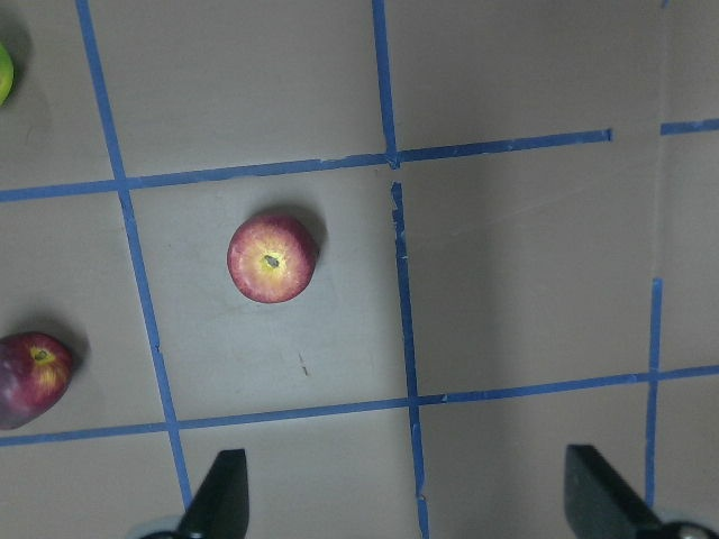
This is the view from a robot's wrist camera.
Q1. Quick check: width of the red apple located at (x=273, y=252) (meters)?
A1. 0.07 meters

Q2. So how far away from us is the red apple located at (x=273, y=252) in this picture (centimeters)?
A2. 43 centimeters

